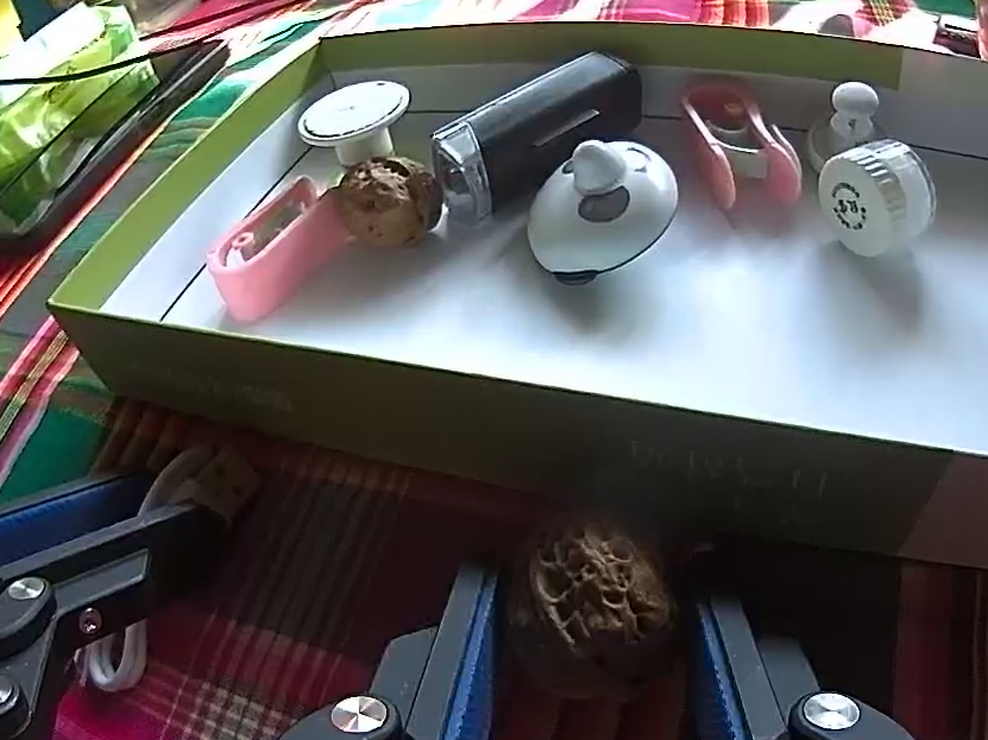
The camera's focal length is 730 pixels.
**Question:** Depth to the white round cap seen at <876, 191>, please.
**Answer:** I'd say 0.157 m.

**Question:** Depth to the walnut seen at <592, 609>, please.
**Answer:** I'd say 0.102 m.

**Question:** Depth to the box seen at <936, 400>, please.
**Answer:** I'd say 0.145 m.

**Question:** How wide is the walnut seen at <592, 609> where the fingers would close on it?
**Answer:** Roughly 0.025 m.

